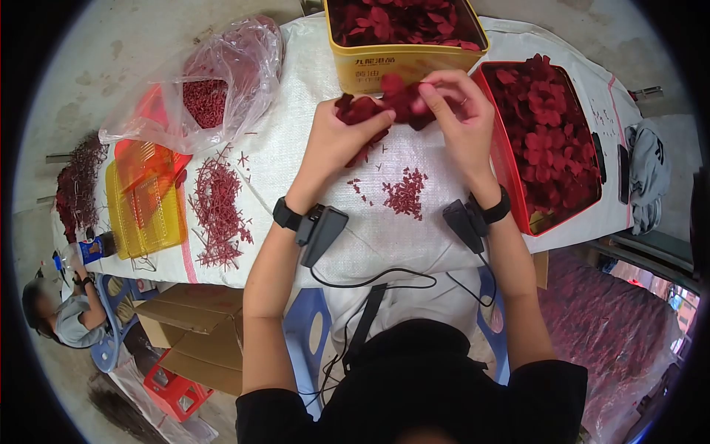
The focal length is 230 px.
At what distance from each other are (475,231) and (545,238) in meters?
0.201

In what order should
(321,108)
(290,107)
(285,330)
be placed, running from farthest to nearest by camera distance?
(285,330) → (290,107) → (321,108)

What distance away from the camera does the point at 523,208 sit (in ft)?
0.828

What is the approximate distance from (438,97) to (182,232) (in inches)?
17.27

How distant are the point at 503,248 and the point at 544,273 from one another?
52.7cm

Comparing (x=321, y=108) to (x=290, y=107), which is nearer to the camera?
(x=321, y=108)

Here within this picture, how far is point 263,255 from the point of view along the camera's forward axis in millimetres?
264

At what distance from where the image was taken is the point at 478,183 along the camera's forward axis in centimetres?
22.9

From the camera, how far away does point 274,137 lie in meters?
0.299

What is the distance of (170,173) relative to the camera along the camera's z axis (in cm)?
29.3

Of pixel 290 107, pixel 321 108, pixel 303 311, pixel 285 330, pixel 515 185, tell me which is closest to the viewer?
pixel 321 108

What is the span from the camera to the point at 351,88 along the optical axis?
0.265 meters

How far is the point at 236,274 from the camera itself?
33.1cm

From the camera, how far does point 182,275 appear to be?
0.329 m

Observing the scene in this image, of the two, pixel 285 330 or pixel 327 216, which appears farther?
pixel 285 330

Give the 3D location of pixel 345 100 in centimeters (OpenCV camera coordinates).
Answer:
(-1.7, -12.9, 21.2)

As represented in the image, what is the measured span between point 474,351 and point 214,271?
4.167 feet

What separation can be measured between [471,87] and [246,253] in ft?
1.216

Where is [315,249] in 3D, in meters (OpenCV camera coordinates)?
(-0.050, 0.026, 0.241)

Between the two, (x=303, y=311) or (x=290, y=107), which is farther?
(x=303, y=311)

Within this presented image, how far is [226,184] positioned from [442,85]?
32.5 centimetres

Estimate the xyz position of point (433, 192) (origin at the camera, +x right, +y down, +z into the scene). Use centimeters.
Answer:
(10.2, -4.6, 30.8)

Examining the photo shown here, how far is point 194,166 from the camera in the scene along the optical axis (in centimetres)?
30.4
